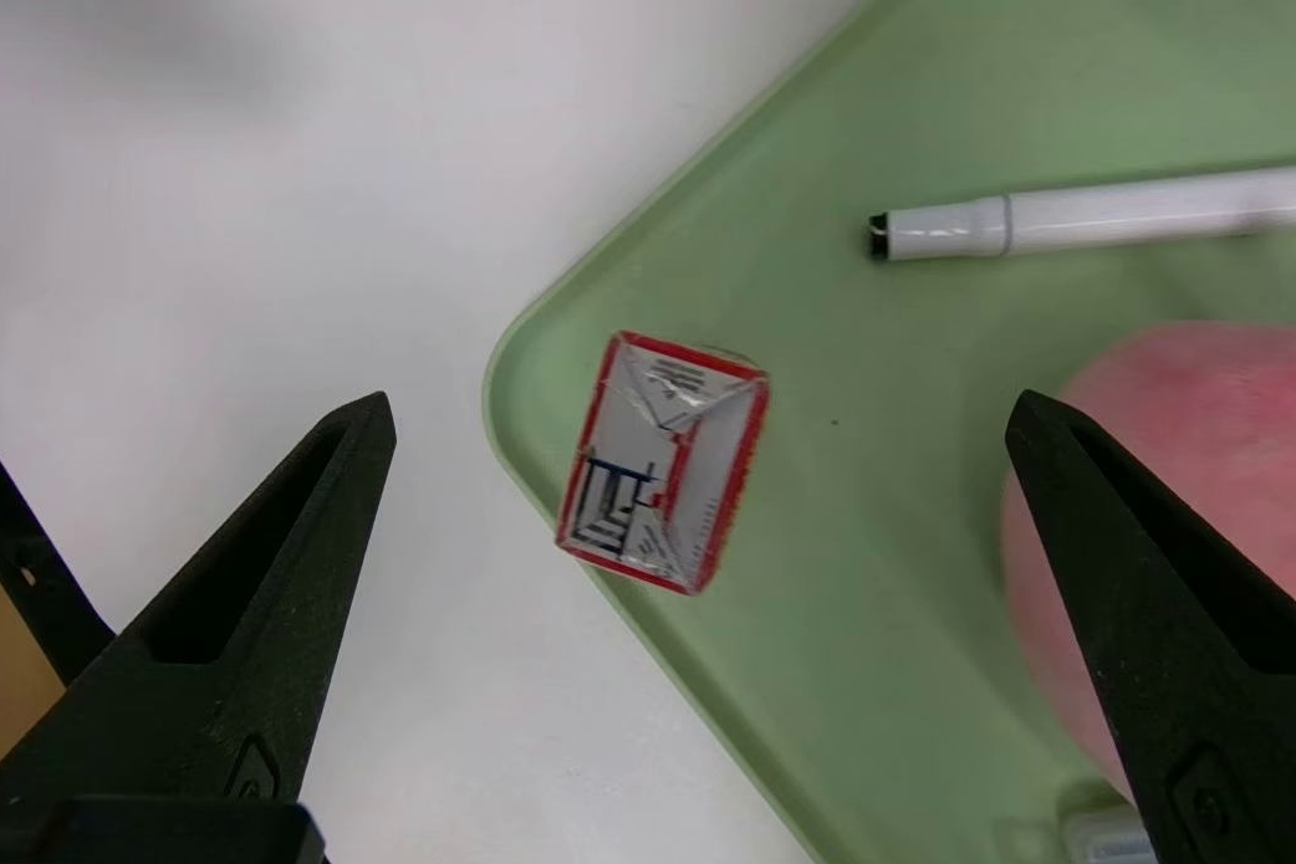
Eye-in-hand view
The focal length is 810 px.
### Measure the width of the small red drink carton from the image. (Unit: metres)
I'd put it at 0.035 meters.

### Which object lies further away from the lens, the white marker or the small red drink carton?
I'd go with the white marker.

### What's the span of the small red drink carton along its longest direction (metres)?
0.049 meters or so.

